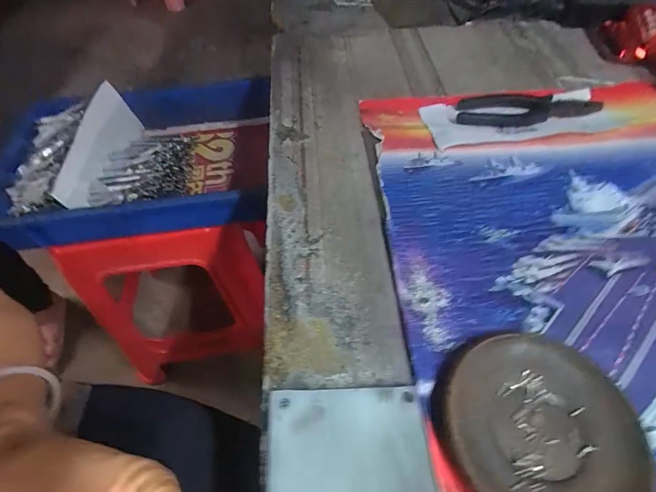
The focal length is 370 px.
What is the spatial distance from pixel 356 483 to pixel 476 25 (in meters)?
0.640

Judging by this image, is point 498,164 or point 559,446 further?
point 498,164

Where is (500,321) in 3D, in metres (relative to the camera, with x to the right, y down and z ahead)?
(0.127, 0.055, 0.271)

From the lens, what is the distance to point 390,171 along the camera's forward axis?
366 mm

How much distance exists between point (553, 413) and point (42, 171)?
64.9 cm

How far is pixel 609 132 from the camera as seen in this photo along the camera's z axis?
1.298 feet

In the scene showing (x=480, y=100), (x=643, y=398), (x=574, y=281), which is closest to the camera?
(x=643, y=398)

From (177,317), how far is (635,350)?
41.89 inches

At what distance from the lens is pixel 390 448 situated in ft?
0.708

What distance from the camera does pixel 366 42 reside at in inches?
22.49

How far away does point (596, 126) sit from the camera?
407 mm

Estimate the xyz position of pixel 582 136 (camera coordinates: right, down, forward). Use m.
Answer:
(0.273, -0.118, 0.397)

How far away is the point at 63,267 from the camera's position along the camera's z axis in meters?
0.568

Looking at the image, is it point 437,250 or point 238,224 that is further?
point 238,224

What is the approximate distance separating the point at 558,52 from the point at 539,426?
20.42 inches

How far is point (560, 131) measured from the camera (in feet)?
1.333

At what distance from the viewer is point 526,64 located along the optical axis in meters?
0.500

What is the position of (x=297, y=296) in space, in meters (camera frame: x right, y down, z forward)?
(-0.024, 0.039, 0.288)

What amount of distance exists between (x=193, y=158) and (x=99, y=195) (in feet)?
0.541

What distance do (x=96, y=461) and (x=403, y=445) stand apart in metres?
0.160

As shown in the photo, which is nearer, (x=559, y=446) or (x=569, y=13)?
(x=559, y=446)

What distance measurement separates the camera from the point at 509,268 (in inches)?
11.84

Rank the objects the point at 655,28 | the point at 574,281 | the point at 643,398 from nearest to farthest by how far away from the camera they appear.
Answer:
the point at 643,398 → the point at 574,281 → the point at 655,28
